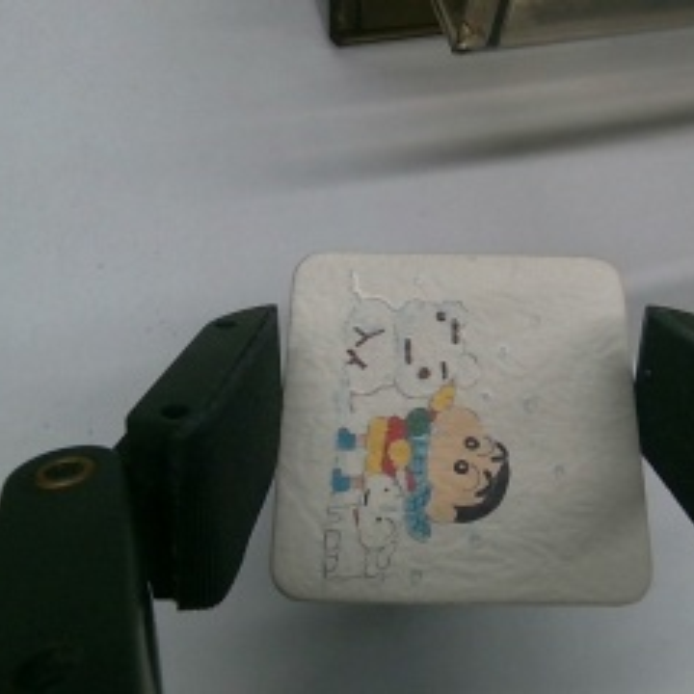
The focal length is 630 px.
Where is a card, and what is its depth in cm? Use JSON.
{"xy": [458, 484], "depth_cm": 9.2}
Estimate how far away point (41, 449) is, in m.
0.139
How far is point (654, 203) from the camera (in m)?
0.188
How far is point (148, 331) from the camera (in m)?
0.153
